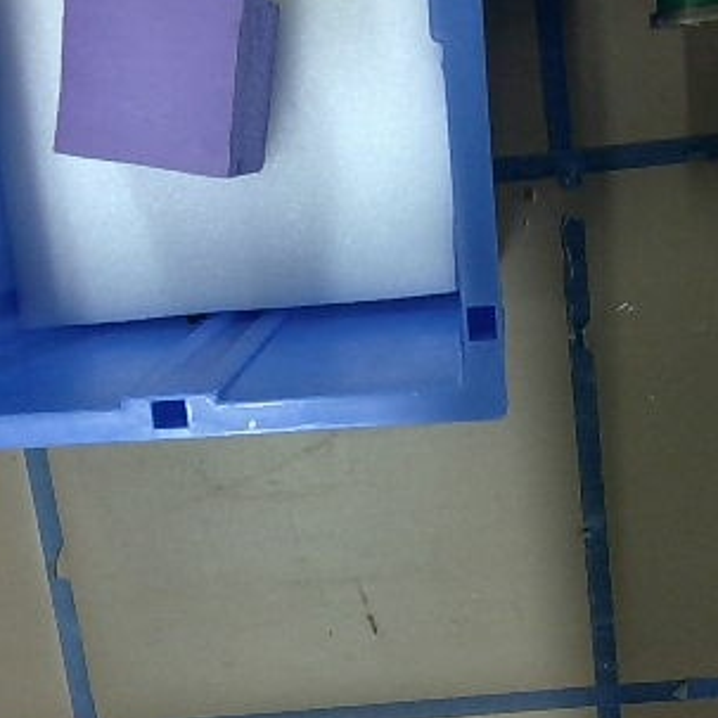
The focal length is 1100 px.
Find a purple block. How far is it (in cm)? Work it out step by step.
Pixel: (164, 55)
Opposite edges: (63, 64), (271, 84)
Apparent size = sqrt((271 - 63)**2 + (84 - 64)**2) = 209 px
Real size ~ 7.2 cm
Distance from the camera = focal length * real size / apparent size = 1100 * 7.2 / 209 = 37.9 cm
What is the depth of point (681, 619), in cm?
48.7
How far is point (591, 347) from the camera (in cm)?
46.0
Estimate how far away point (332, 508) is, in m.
0.484
